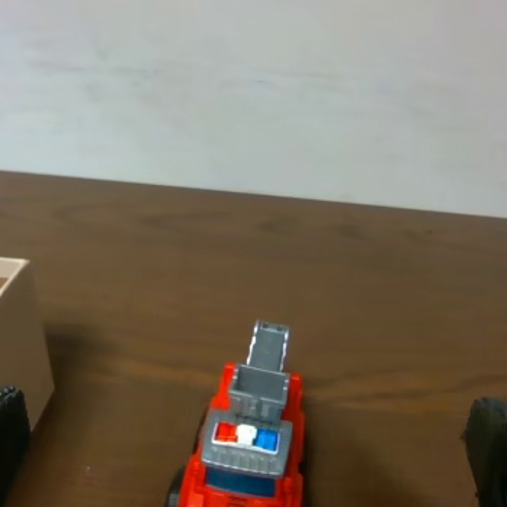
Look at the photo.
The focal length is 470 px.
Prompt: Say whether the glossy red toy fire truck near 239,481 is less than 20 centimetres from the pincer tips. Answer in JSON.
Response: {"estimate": true}

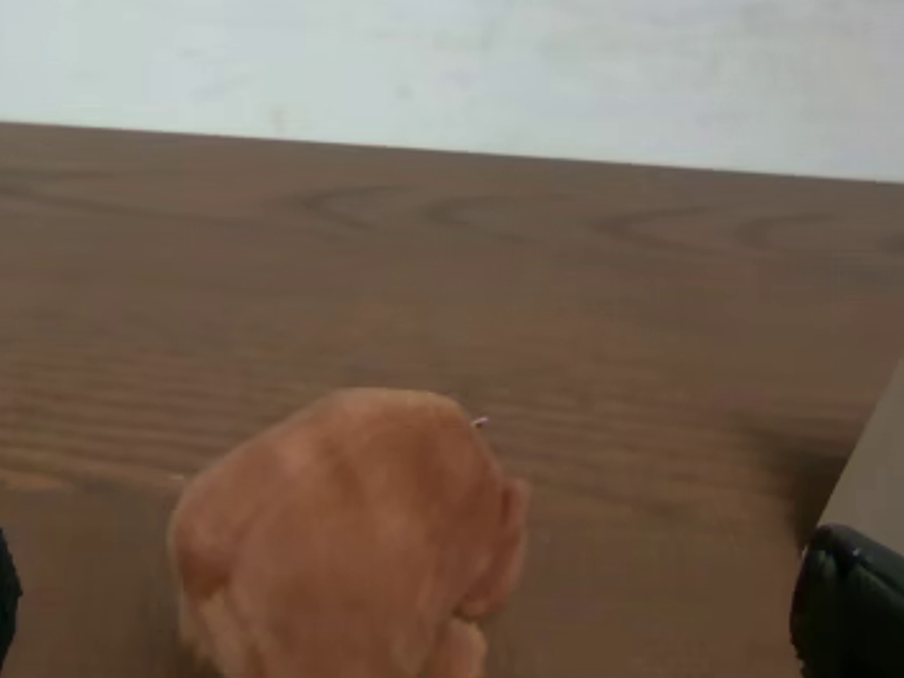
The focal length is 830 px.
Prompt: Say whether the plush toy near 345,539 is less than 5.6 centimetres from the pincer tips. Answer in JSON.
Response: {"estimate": false}

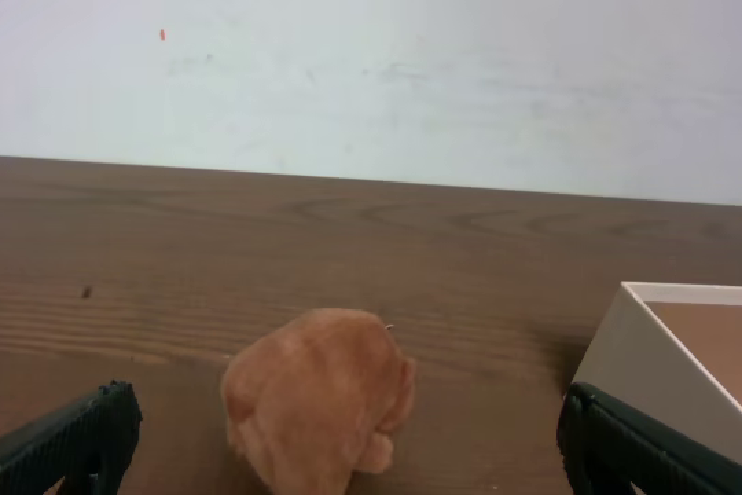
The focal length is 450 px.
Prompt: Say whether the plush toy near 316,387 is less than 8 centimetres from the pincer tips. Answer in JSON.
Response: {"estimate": false}

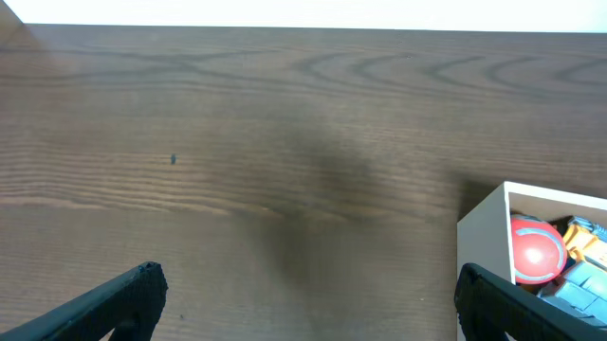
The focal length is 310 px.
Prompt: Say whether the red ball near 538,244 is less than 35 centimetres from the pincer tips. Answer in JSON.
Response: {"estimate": true}

